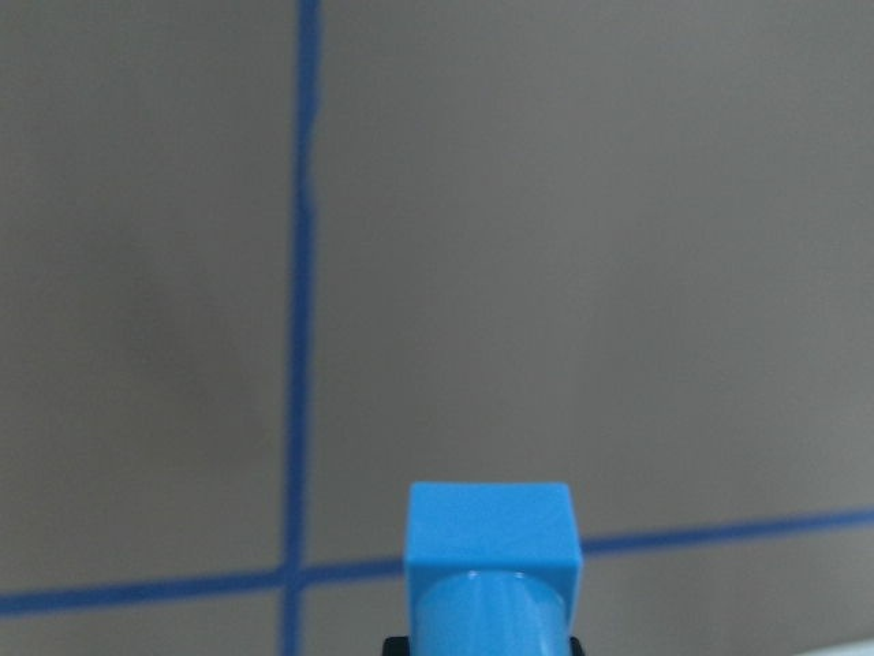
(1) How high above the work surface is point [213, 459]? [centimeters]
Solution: 0.0 cm
